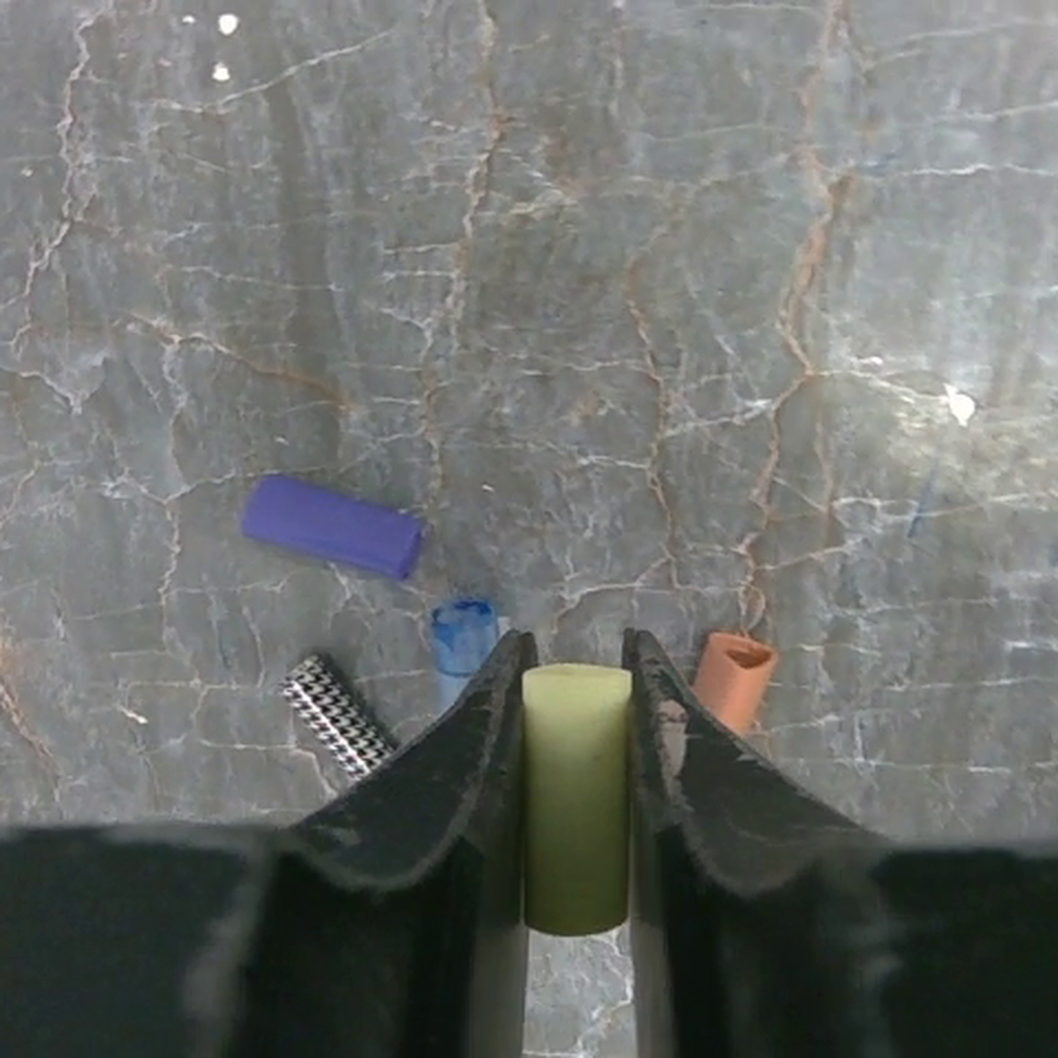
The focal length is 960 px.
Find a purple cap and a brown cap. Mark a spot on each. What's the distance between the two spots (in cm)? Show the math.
Purple cap: pixel (307, 519), depth ≈ 17.0 cm
Brown cap: pixel (737, 660), depth ≈ 17.5 cm
Offset in the image plane ≈ 8.2 cm
Depth offset = 17.5 − 17.0 = 0.5 cm
Total distance = √(offset in the image plane² + depth offset²) = √(8.2² + 0.5²) = 8.2 cm
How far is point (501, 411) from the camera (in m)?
0.166
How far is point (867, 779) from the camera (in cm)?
18.3
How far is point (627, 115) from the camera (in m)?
0.146
